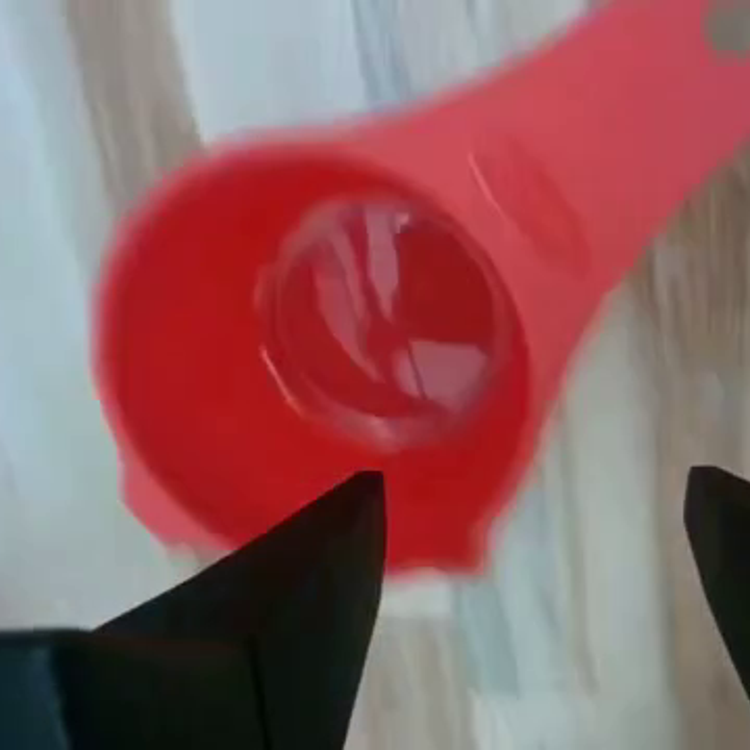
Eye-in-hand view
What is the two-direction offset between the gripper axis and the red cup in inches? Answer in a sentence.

Pointing the fingers straight at the red cup calls for a shift of 1.5 inches left and 1.0 inches up.

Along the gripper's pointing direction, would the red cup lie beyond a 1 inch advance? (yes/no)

yes

